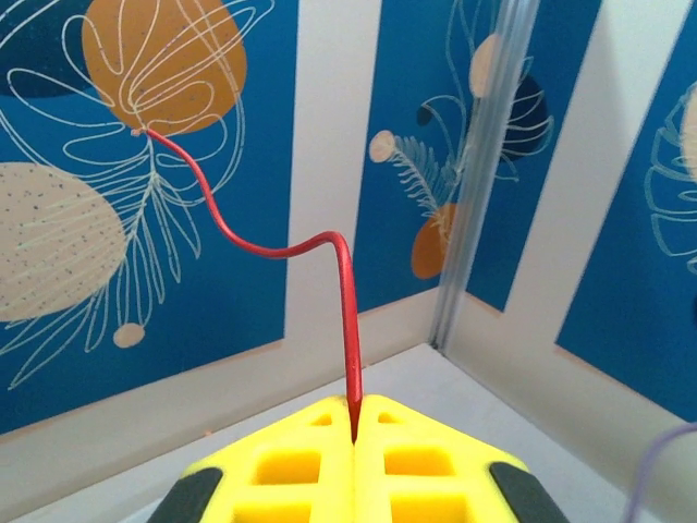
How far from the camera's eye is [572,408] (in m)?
0.77

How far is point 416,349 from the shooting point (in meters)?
0.92

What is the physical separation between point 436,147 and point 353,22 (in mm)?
263

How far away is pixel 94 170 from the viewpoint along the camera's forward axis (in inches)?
17.24

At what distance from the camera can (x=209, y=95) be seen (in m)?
0.48

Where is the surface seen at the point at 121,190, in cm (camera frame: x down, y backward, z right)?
(-7.7, -46.2, -24.7)

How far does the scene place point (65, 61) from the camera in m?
0.39

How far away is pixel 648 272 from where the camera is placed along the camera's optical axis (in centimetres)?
63.4

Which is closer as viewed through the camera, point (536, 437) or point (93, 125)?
point (93, 125)

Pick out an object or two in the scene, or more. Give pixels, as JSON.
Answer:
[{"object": "red cable", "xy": [349, 316]}]

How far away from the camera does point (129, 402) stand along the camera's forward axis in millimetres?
576

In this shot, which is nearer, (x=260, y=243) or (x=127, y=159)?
(x=127, y=159)

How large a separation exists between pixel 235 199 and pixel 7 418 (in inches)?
14.33

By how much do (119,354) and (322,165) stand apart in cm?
36.7

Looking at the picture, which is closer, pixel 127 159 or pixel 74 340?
pixel 127 159

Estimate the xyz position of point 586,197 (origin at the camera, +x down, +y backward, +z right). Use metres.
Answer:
(-0.102, -0.686, 0.383)

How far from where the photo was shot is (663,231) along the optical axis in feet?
2.00

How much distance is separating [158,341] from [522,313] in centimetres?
63.5
